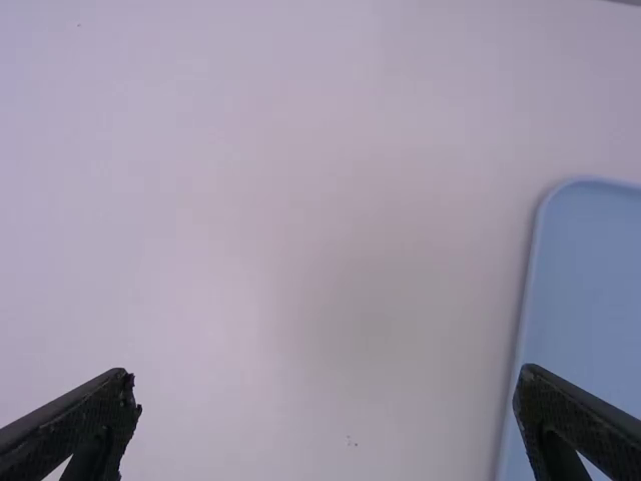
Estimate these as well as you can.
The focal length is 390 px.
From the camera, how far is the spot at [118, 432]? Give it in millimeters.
~89 millimeters
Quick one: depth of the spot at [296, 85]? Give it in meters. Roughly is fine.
~0.28 meters
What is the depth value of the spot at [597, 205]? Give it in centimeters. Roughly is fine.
~27 centimeters
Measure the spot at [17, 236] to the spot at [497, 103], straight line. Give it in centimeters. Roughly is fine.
~36 centimeters
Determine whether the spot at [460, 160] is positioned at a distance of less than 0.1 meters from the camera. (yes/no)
no
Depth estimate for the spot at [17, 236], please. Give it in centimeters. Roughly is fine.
~28 centimeters
